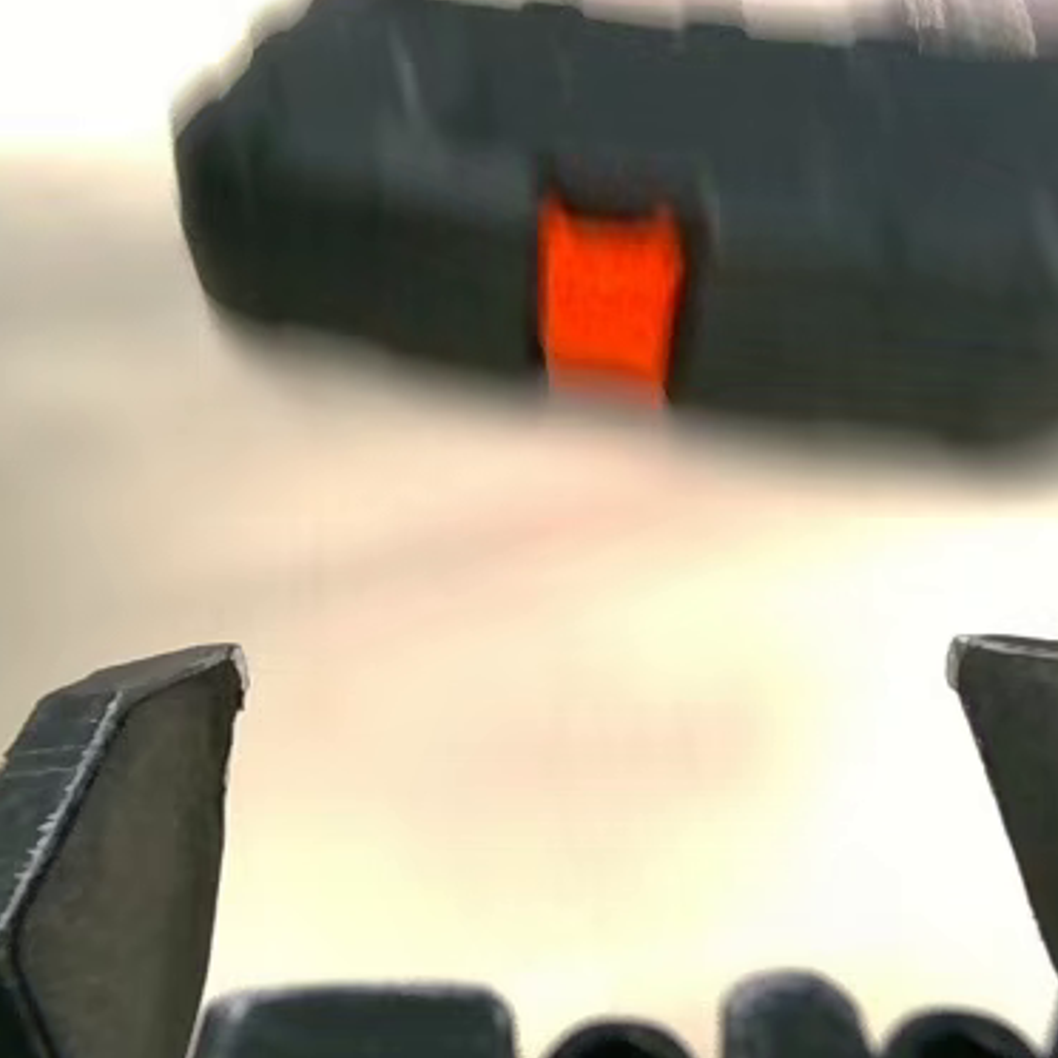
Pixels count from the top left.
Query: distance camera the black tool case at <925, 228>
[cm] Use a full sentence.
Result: The range from the camera to the black tool case at <925, 228> is 21.7 cm.
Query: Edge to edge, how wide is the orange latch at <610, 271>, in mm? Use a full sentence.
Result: The physical width of the orange latch at <610, 271> comes out to 27 mm.
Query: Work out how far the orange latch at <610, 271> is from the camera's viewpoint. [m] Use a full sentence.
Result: The orange latch at <610, 271> sits 0.225 m from the camera.
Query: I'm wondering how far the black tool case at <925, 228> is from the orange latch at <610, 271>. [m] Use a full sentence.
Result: The segment joining the orange latch at <610, 271> and the black tool case at <925, 228> has a length of 0.061 m.
